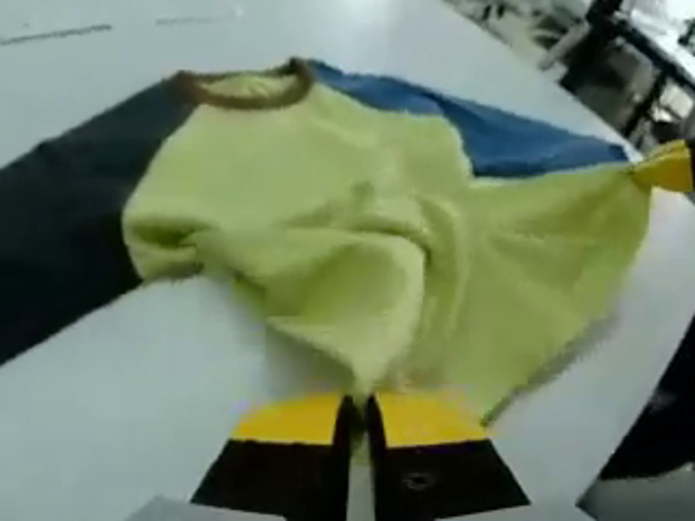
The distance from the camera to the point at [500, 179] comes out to 41.3cm.
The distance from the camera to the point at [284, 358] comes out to 24.3cm.
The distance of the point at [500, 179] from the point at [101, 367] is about 36.2cm.
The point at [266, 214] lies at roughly 29.8cm from the camera.
